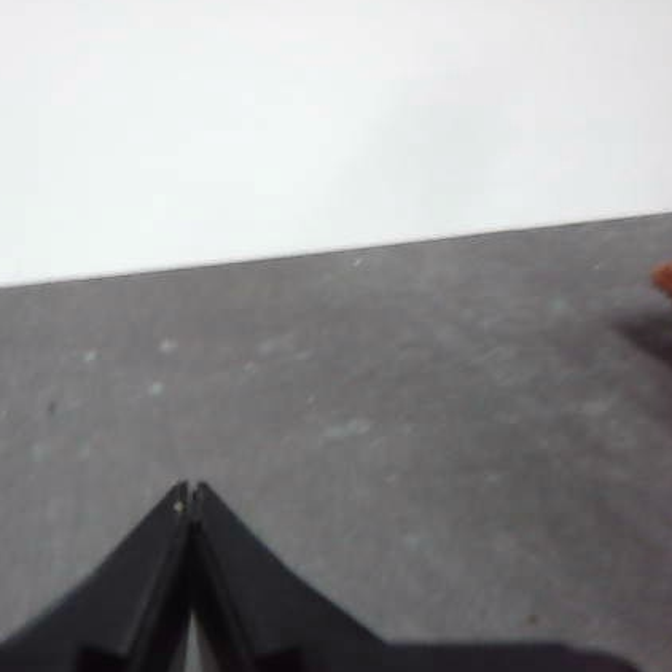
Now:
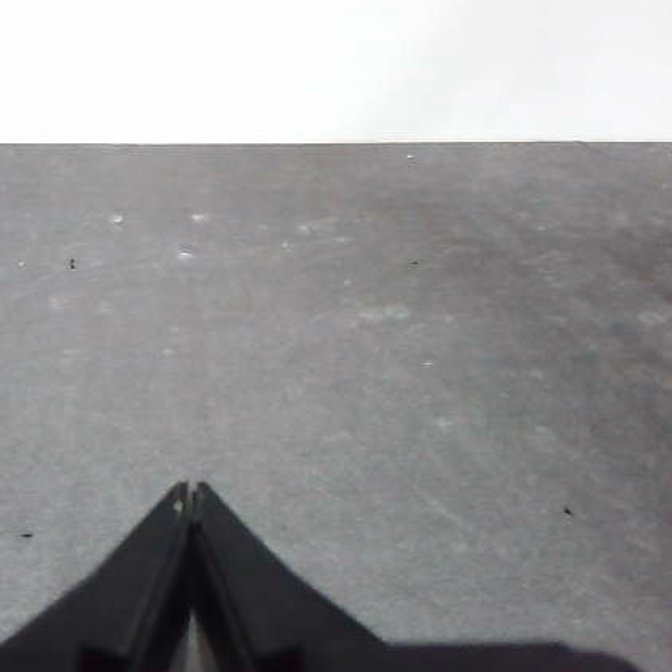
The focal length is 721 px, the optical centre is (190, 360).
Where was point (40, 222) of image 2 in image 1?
[19, 367]
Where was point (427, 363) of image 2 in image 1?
[391, 478]
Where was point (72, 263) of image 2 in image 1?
[52, 408]
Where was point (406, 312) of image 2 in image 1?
[368, 426]
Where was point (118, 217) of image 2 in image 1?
[92, 354]
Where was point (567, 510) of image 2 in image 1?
[532, 619]
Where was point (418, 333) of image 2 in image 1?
[380, 447]
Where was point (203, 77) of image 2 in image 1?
[159, 210]
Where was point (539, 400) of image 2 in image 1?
[497, 505]
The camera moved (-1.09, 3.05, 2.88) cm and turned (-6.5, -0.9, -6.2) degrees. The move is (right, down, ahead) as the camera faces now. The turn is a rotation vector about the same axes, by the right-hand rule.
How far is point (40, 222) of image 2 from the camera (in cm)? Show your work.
Match in image 1: (19, 367)
Lens distortion: small
With the camera's turn undone = (19, 367) rotated by (6.5, 0.9, 6.2) degrees = (34, 267)
Shift in y = 267 − 222 = 45 px
Pixels from centre = 267 − 360 = -93 px
Depth = (focal length × move down − pixels from centre × move ahead) / shift = (721 × 3.05 − (-93) × 2.88) / 45 = (2199.05 − (-267.84)) / 45 = 2466.89 / 45 = 54.8 cm
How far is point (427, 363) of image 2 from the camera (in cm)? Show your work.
Match in image 1: (391, 478)
Lens distortion: small
With the camera's turn undone = (391, 478) rotated by (6.5, 0.9, 6.2) degrees = (391, 417)
Shift in y = 417 − 363 = 54 px
Pixels from centre = 417 − 360 = 57 px
Depth = (focal length × move down − pixels from centre × move ahead) / shift = (721 × 3.05 − 57 × 2.88) / 54 = (2199.05 − 164.16) / 54 = 2034.89 / 54 = 37.7 cm
